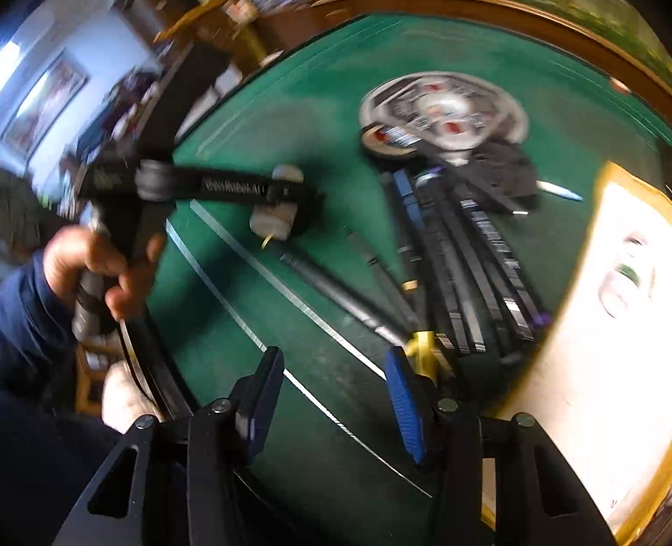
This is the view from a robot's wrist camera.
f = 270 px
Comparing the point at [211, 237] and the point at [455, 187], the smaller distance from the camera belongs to the point at [455, 187].
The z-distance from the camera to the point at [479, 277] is 16 cm.
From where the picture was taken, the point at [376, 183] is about 23 cm away.
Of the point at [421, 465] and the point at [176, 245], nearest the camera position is the point at [421, 465].
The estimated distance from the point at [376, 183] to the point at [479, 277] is 12 cm.
